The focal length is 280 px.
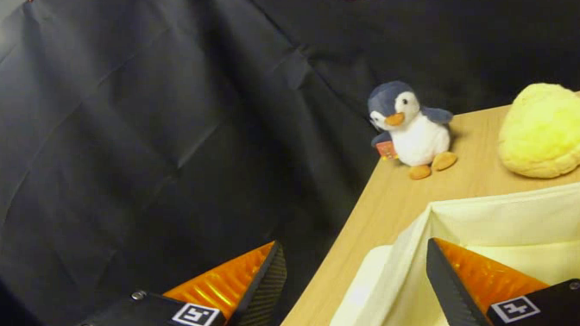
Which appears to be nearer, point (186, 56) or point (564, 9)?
point (564, 9)

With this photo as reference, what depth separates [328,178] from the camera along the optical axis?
1000 millimetres

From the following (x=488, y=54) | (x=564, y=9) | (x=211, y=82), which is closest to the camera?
(x=564, y=9)

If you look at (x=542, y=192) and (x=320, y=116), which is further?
(x=320, y=116)

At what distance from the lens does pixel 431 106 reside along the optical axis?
0.751 meters

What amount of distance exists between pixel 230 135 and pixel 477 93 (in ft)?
2.470

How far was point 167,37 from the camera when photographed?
82.0 centimetres

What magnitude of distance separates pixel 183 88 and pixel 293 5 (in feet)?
1.521

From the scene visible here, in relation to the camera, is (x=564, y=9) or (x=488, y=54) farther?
(x=488, y=54)

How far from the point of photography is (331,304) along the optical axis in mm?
455

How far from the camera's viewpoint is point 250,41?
2.868 feet

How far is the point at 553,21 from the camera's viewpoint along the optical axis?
0.306m

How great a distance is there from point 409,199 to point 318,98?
531mm

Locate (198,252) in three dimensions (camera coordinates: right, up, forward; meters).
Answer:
(-0.308, -0.332, 0.847)

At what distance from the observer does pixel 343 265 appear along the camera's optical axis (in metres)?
0.523

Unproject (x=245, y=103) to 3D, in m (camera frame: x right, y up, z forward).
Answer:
(-0.156, 0.224, 0.936)

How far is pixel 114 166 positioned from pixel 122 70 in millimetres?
347

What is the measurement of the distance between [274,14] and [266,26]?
0.058 metres

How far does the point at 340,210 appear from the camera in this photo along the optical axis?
3.363ft

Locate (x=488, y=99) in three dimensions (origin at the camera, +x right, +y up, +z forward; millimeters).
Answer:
(515, 182, 589)

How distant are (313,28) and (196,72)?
41.5 cm

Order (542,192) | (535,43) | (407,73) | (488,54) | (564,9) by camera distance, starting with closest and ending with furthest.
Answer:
(542,192) → (564,9) → (535,43) → (488,54) → (407,73)

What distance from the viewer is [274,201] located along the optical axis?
95.8cm
